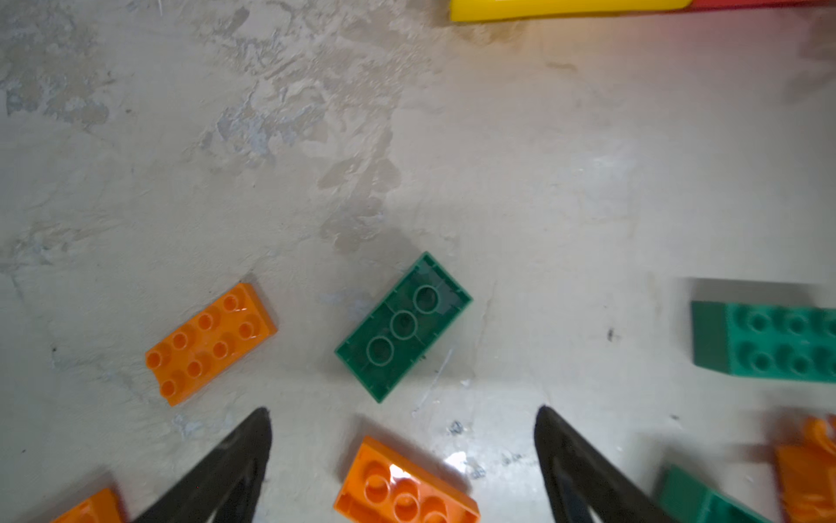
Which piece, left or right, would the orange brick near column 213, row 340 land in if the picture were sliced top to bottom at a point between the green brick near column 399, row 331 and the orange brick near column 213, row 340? Left.
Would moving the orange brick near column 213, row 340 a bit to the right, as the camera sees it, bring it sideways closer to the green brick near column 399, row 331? Yes.
